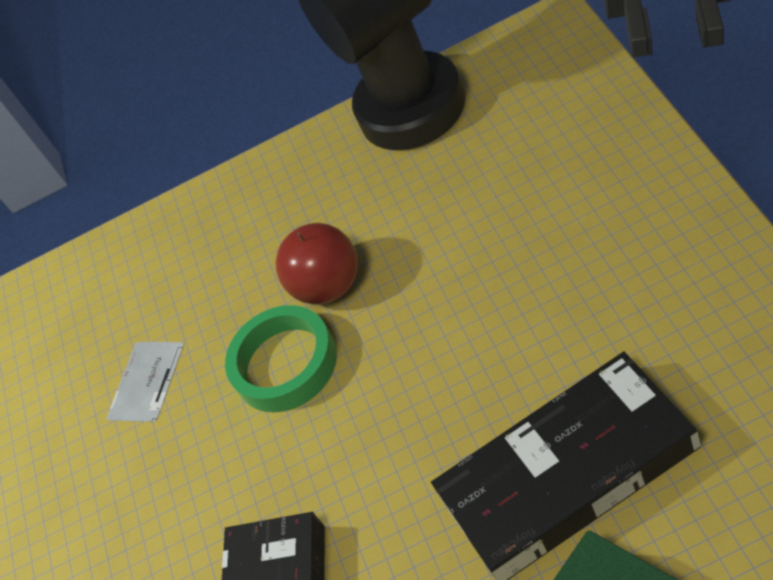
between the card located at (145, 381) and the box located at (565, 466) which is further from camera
That would be the card.
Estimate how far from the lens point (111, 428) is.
Its depth is about 43.5 inches.
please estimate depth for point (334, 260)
Its depth is about 41.8 inches.
